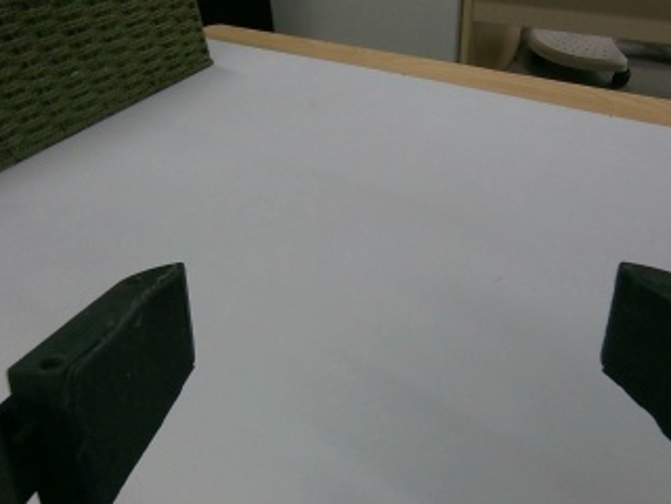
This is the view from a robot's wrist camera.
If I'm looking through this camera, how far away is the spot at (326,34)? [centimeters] 165.3 centimeters
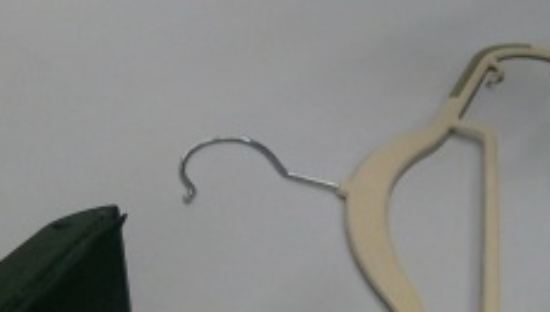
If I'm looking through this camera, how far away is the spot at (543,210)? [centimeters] 25.6 centimeters
